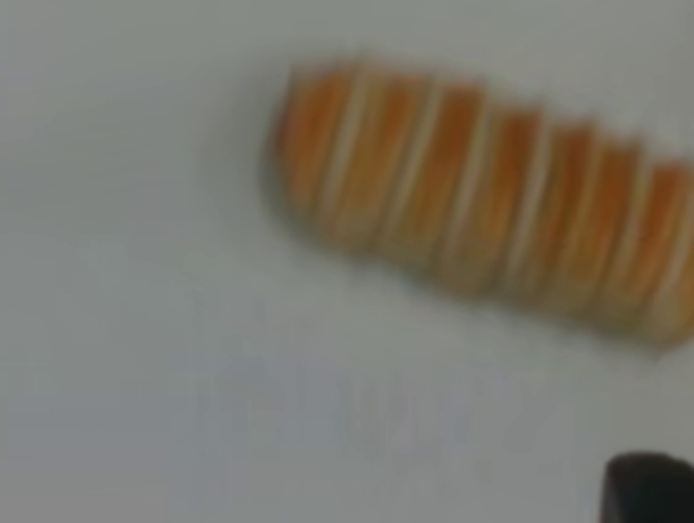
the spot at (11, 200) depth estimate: 41.5 cm.
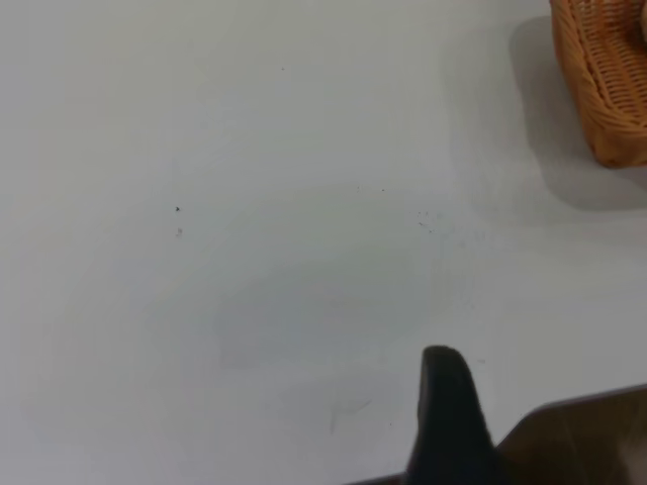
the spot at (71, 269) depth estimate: 44.2 cm.
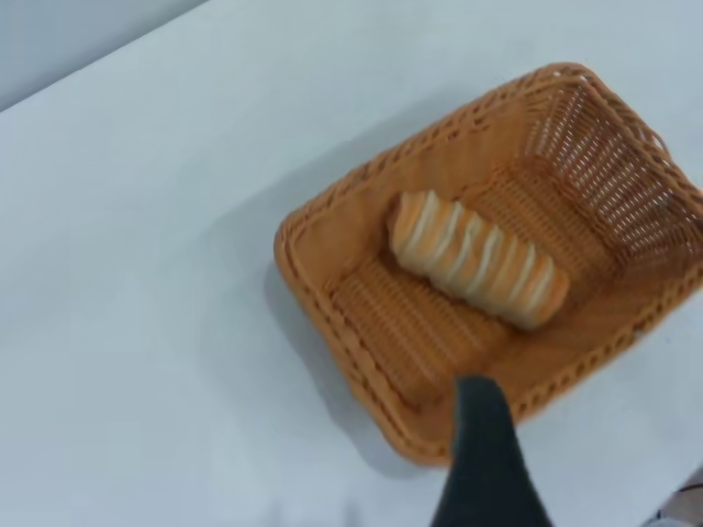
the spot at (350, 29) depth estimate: 60.3 cm.
